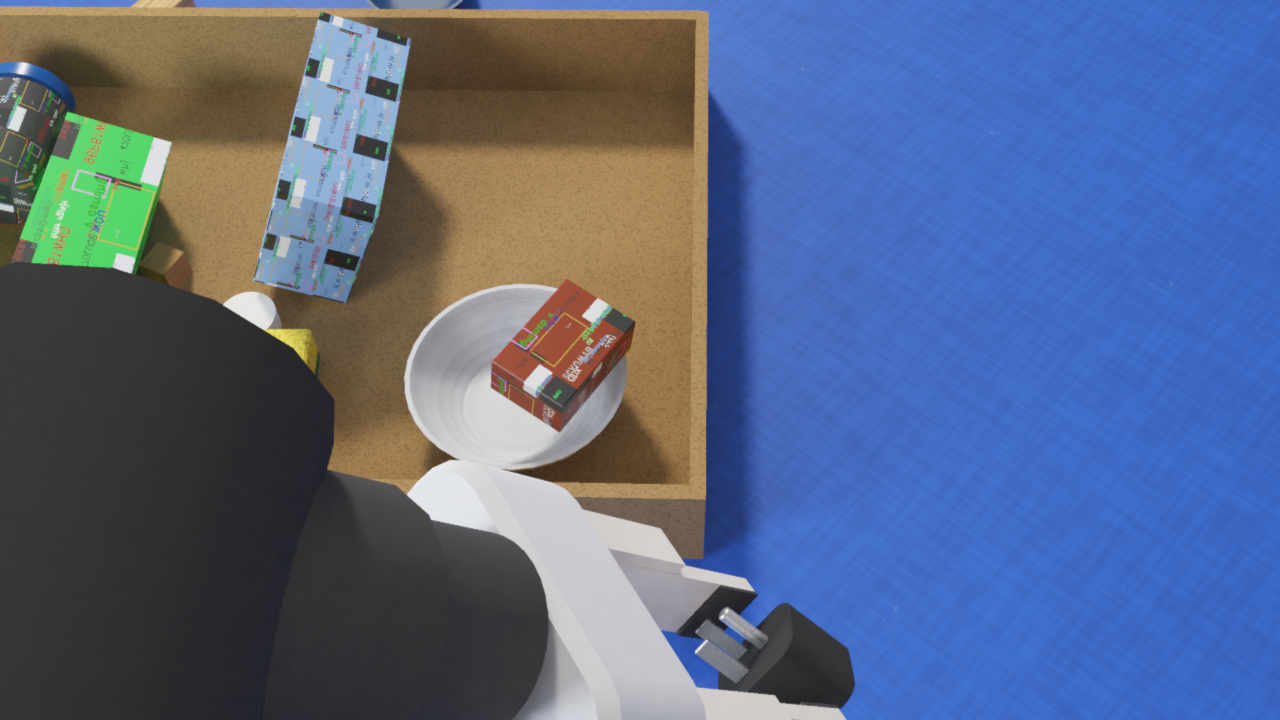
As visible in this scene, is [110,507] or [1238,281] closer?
[110,507]

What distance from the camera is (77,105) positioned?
1.038 m

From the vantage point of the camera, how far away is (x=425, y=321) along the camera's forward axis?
3.003ft

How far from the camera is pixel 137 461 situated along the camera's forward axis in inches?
9.13

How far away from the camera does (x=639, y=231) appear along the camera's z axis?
956 millimetres

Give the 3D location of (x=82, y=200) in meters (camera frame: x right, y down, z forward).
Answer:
(-0.364, -0.104, 0.883)

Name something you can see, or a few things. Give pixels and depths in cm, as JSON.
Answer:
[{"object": "block", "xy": [166, 265], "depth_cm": 91.9}]

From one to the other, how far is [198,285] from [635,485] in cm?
37.2

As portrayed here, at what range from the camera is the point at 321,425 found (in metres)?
0.273

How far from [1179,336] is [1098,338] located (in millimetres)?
54

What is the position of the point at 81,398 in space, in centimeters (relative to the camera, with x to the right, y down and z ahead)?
(-9.6, 0.7, 23.3)

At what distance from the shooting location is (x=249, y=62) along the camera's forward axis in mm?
1022

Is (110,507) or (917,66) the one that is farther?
(917,66)

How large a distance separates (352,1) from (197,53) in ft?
0.475

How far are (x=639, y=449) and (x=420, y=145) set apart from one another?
0.311 metres

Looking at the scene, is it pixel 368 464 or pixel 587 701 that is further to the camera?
pixel 368 464

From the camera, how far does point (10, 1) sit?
1.112 m

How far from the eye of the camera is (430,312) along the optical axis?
920 millimetres
